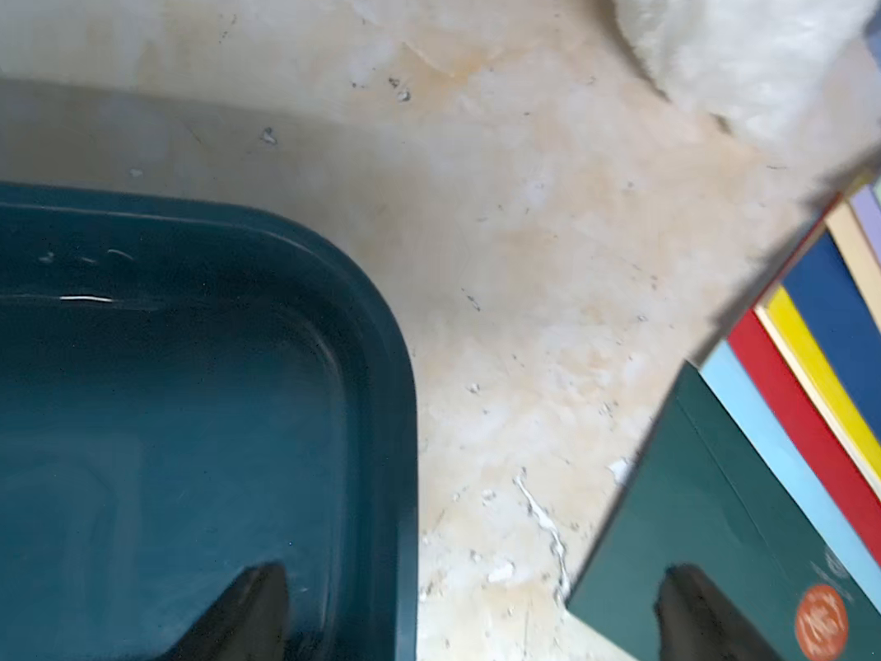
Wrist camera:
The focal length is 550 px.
What is the forward (approach-axis) distance from the jaw tips to the red sticker at (822, 614)? Give it in meters. Reply in plain English.

0.093 metres or so.

How big is the sideways gap from the hand to the green envelope at (707, 511), and which way? Give it in meters. Reply in plain English.

Roughly 0.096 metres right for the green envelope at (707, 511).

How much more must the gripper move forward for its fingers to be level with the green envelope at (707, 511)? Give it in meters. Reply in plain English.

0.105 metres from the fingertips.

